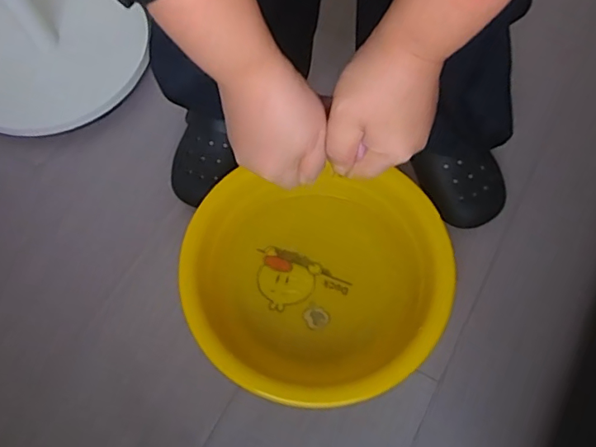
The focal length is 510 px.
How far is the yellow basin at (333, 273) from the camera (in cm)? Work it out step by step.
Edges: (178, 286), (455, 286)
True size: about 31.2 cm
Size in pixels = 455 - 178 = 277 px
Depth = focal length * true size / size in pixels = 510 * 31.2 / 277 = 57.4 cm
